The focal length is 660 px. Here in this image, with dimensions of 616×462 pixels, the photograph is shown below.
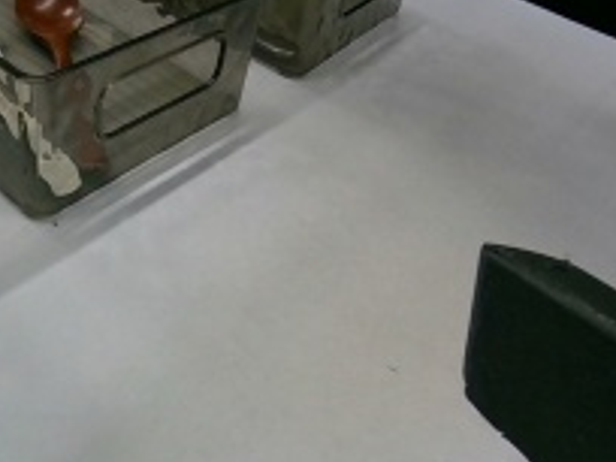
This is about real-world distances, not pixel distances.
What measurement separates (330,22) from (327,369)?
23.2 cm

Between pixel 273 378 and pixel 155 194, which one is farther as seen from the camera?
pixel 155 194

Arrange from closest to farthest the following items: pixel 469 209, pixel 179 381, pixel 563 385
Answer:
pixel 563 385 → pixel 179 381 → pixel 469 209

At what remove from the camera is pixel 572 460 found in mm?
85

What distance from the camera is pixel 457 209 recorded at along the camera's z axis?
365 millimetres

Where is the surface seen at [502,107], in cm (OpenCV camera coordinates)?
(12.1, -7.9, 45.4)

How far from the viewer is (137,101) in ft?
1.17

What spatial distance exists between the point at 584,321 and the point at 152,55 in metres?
0.24

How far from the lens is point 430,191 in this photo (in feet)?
1.22

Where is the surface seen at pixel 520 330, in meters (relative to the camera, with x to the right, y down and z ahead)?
(0.027, 0.013, 0.091)

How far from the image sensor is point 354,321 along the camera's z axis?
0.954ft

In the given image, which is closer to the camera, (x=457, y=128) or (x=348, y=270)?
(x=348, y=270)

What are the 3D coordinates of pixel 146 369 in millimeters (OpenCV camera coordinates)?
(-62, 53, 245)

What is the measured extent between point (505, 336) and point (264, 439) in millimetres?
163

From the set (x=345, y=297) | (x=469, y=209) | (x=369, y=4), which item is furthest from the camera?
(x=369, y=4)

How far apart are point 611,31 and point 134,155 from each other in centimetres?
49.9

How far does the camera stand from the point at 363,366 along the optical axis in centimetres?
27.6

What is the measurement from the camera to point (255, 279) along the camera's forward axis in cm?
29.3

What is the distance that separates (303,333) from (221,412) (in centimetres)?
5.3

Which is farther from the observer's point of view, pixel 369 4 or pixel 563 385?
pixel 369 4

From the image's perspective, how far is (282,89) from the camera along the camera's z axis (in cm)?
40.8

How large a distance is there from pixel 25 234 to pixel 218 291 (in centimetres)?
9.0

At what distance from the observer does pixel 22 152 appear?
25.7 centimetres
